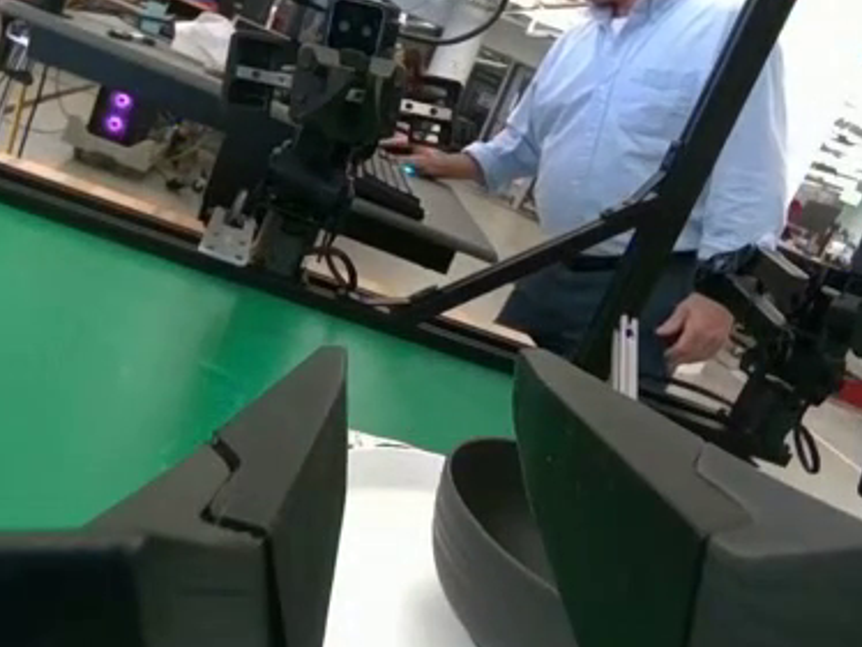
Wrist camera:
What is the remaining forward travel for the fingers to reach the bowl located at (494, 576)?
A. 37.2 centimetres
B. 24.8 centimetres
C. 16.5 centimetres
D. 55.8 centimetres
C

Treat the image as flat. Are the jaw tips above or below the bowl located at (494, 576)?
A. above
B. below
A

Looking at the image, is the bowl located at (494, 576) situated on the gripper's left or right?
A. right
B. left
A

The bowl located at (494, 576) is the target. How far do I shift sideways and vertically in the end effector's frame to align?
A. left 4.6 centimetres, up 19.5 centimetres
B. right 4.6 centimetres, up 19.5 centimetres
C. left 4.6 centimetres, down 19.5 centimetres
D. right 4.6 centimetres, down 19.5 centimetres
D

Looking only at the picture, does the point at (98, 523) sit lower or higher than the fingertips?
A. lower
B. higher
A

